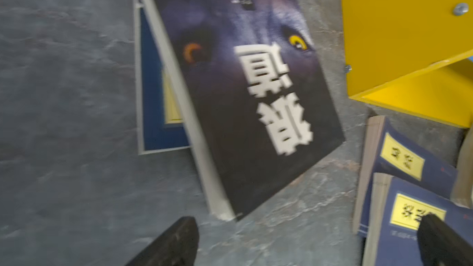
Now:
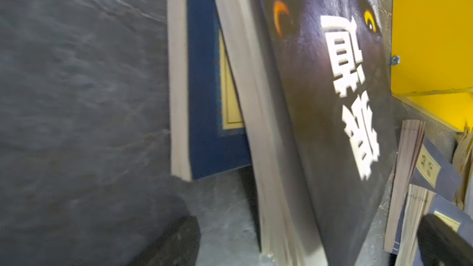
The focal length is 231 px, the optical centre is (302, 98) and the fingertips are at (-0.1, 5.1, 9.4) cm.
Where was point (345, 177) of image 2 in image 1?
[256, 150]
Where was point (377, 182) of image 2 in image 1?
[304, 159]
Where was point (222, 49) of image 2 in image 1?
[165, 78]
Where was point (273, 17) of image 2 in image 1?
[184, 53]
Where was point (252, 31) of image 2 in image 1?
[172, 63]
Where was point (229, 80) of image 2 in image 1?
[171, 95]
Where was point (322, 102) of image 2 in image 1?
[234, 101]
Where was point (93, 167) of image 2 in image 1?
[94, 148]
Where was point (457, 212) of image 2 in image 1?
[435, 198]
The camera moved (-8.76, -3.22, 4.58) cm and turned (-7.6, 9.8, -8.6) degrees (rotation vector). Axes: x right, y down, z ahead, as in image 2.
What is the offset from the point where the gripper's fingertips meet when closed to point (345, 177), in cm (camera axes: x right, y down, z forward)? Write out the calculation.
Match in image 1: (256, 150)
Lens distortion: small
With the camera's turn undone = (256, 150) rotated by (7.6, -9.8, 8.6) degrees = (209, 110)
Disparity in x = 209 − 345 = -136 px
Pixels from centre = 209 − 302 = -93 px
Depth = (focal length × move right − pixels from centre × move ahead) / disparity = (231 × (-8.76) − (-93) × 4.58) / (-136) = (-2023.56 − (-425.94)) / (-136) = -1597.62 / (-136) = 11.7 cm
Right of the camera ≈ 2.1 cm
Down from the camera ≈ 3.7 cm
From the fingertips = (right, down, depth) − fingertips = (2.1, 3.7, 11.7) − (-0.1, 5.1, 9.4) = (2.2, -1.4, 2.3) cm
Between the fingers? no
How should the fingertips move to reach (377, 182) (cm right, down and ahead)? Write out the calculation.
Match in image 1: (304, 159)
Lens distortion: small
With the camera's turn undone = (304, 159) rotated by (7.6, -9.8, 8.6) degrees = (258, 125)
Disparity in x = 258 − 377 = -119 px
Pixels from centre = 258 − 302 = -44 px
Depth = (focal length × move right − pixels from centre × move ahead) / disparity = (231 × (-8.76) − (-44) × 4.58) / (-119) = (-2023.56 − (-201.52)) / (-119) = -1822.04 / (-119) = 15.3 cm
Right of the camera ≈ 5.0 cm
Down from the camera ≈ 5.2 cm
From the fingertips = (right, down, depth) − fingertips = (5.0, 5.2, 15.3) − (-0.1, 5.1, 9.4) = (5.1, 0.1, 5.9) cm
Between the fingers? no
